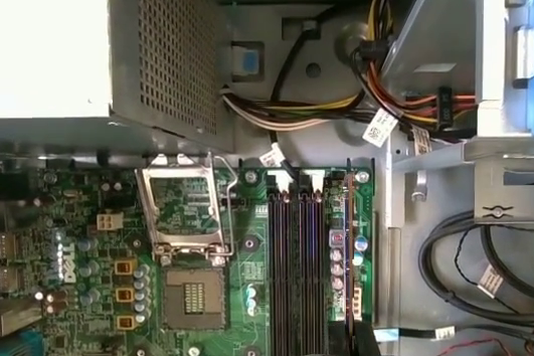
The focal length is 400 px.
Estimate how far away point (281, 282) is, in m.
0.256
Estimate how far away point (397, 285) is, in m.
0.274
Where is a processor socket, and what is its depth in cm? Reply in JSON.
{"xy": [192, 292], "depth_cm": 26.1}
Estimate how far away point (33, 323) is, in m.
0.264
